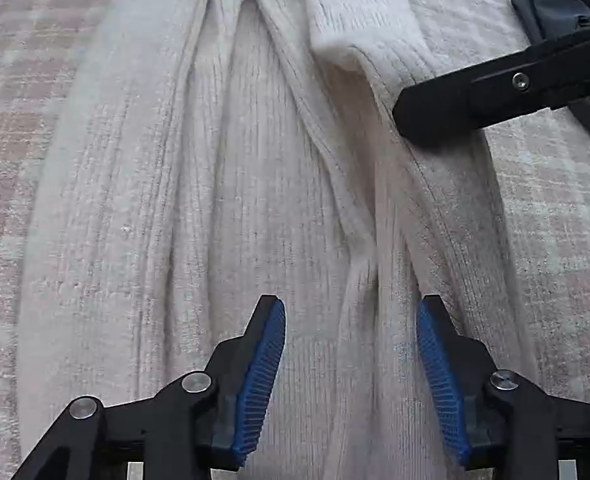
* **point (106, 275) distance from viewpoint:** 14 cm.
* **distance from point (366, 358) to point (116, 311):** 10 cm.
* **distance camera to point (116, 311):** 14 cm.
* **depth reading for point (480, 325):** 13 cm.
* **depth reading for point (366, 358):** 16 cm.
